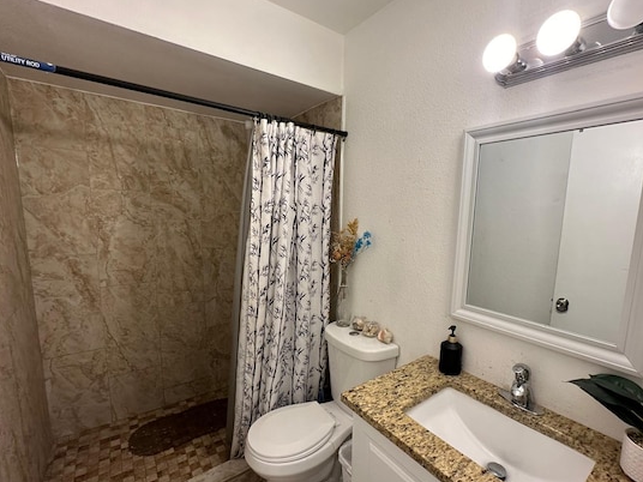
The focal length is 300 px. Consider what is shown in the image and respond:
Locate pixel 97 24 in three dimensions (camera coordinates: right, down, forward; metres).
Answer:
(-0.83, -0.81, 1.22)

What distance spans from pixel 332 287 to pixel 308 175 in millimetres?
703

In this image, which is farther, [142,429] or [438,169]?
[142,429]

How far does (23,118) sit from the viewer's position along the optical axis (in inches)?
71.4

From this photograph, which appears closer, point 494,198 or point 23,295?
point 494,198

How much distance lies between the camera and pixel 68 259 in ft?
6.41

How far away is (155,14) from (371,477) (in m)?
1.91

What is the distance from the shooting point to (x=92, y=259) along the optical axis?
2.02m

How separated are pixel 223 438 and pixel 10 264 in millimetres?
1515

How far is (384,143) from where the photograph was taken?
59.0 inches

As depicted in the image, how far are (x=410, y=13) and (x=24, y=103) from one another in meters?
2.12

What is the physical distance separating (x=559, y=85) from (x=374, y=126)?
2.62 ft

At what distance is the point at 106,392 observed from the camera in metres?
2.09

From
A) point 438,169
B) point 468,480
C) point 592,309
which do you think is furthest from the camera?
point 438,169

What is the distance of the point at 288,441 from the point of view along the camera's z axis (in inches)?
51.1

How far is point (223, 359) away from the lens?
98.5 inches

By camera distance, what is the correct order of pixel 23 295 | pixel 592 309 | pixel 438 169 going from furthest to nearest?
pixel 23 295 → pixel 438 169 → pixel 592 309

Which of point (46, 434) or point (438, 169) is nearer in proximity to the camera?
point (438, 169)

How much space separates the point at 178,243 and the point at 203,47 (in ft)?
4.51

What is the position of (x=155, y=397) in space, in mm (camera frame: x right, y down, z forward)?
(-1226, 1174, 2252)

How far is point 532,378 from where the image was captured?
0.97 metres

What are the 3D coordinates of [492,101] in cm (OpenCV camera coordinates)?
(63, -51, 108)

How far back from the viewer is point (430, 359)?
1.28m
